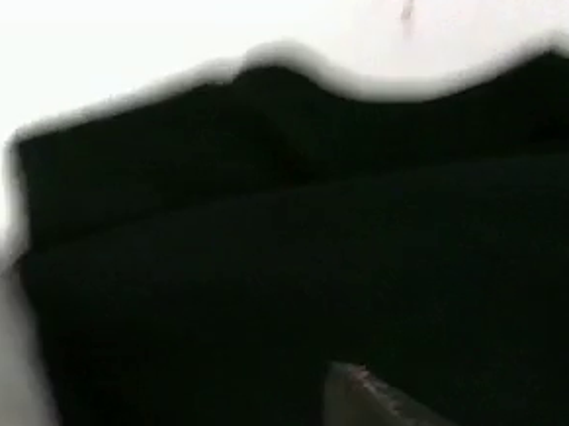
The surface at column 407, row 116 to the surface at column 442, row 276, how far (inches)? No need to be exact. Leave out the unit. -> 2
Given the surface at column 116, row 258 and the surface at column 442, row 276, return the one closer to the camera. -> surface at column 116, row 258
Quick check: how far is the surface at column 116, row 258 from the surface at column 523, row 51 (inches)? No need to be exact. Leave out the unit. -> 7
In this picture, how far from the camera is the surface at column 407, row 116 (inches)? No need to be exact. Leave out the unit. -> 11
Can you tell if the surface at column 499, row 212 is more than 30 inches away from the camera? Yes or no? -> No
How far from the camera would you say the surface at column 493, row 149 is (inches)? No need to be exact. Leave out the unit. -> 12
